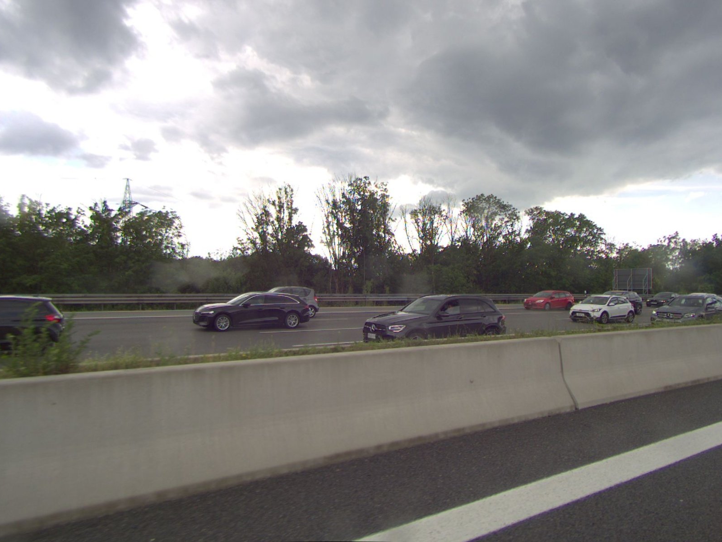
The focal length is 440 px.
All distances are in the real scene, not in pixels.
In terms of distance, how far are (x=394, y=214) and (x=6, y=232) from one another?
5578 cm

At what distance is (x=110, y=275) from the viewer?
53560 mm

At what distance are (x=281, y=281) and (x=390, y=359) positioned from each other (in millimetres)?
62553

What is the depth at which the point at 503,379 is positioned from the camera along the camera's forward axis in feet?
16.1

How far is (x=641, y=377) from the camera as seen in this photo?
624 centimetres

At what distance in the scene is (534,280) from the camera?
7898 cm

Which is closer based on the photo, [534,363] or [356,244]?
[534,363]

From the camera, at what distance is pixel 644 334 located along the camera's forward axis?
6.62 metres

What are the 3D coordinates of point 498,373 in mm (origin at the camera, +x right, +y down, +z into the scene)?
(1488, 1062, 4884)

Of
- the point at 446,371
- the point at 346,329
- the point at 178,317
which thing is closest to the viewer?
the point at 446,371

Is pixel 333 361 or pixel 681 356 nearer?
pixel 333 361

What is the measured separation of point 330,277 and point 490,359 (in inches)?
2702

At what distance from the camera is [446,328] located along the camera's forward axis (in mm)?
8802

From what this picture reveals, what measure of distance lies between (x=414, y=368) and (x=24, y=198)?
57.2m

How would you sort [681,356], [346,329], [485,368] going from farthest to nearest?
[346,329], [681,356], [485,368]

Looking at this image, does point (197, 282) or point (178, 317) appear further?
point (197, 282)

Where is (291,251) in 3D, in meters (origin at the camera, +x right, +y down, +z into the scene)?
(-10.99, -2.98, 69.41)

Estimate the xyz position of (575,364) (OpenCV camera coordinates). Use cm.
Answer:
(266, 112, 564)

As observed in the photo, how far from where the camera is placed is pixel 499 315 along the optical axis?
32.9ft

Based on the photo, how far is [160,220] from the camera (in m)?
61.6

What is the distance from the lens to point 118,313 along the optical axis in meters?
20.7

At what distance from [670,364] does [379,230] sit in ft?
242

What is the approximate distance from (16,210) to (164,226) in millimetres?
18254
